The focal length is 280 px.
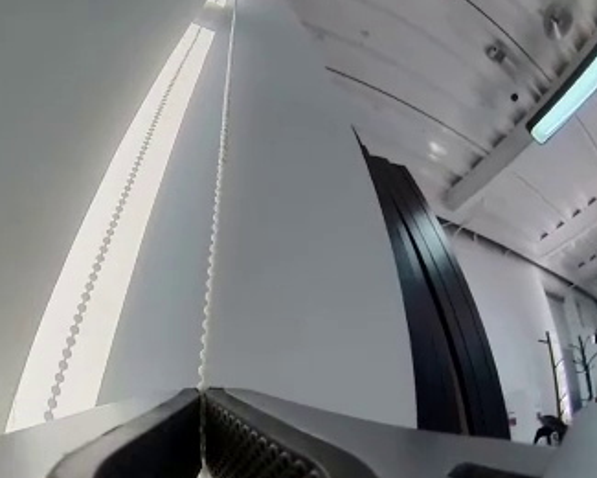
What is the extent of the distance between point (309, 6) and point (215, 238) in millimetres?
1669

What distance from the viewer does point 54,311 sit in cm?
9.4

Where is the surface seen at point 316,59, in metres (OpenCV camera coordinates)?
(0.047, -0.298, 0.444)

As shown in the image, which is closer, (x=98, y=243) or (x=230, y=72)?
(x=98, y=243)

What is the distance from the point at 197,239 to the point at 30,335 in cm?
10.5

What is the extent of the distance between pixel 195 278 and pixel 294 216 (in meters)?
0.089

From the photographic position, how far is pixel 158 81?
22.7cm

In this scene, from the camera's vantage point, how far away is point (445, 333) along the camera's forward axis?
0.500 m

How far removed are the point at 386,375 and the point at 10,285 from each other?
0.724 feet

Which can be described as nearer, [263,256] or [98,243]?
[98,243]

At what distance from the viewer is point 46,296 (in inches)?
3.75

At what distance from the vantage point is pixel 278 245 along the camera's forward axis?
0.182 m

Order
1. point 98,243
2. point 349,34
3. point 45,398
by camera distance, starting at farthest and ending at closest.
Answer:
point 349,34 > point 98,243 > point 45,398

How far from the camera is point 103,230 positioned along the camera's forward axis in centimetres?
12.8

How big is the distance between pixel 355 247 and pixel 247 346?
0.115 m

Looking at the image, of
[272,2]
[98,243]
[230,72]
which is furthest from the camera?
[272,2]

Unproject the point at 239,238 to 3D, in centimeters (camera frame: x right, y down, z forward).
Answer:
(-3.6, -0.1, 17.1)

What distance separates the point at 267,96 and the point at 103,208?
0.726 feet

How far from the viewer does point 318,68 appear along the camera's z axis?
0.418 metres

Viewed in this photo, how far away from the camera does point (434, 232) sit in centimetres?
64.5

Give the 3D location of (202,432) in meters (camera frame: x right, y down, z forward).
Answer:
(-0.031, 0.075, 0.088)

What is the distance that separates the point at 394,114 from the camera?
6.118ft

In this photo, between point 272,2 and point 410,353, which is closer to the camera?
point 410,353
